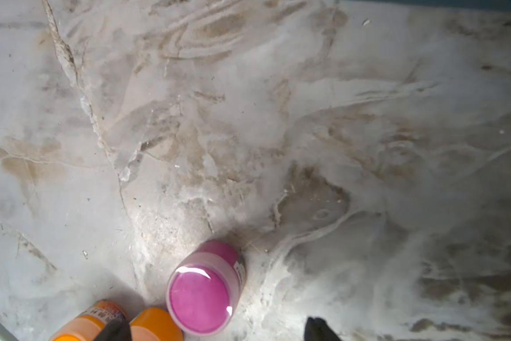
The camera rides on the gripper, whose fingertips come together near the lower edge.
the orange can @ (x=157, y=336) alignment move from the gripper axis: left by 3.2 centimetres, down by 5.7 centimetres
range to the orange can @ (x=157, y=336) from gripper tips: 7.6 centimetres
